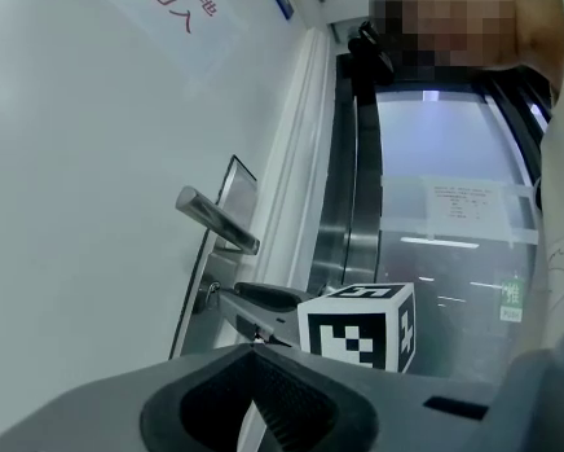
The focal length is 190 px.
[request] Depth to the surface at x=207, y=117, please. [centimetres] Tell me briefly.
[reply] 24.0 centimetres from the camera.
[request] Say the depth of the surface at x=388, y=198. [centimetres] Tell me briefly.
[reply] Close to 70.9 centimetres.
[request] which is nearer, the surface at x=324, y=154 or the surface at x=136, y=183
Answer in a sentence.
[reply] The closer one is the surface at x=136, y=183.
[request] How far does the surface at x=120, y=176 lie from the point of view of this shot (centimetres)? Tell me briefly.
[reply] Depth: 14.4 centimetres.
[request] The surface at x=164, y=346 is how far from the camera (centimetres)? Tell me briefly.
[reply] About 17.8 centimetres from the camera.
[request] Give the depth of the surface at x=392, y=105 relative to the camera. [centimetres] Answer in a sentence.
[reply] The surface at x=392, y=105 sits about 91.3 centimetres away.
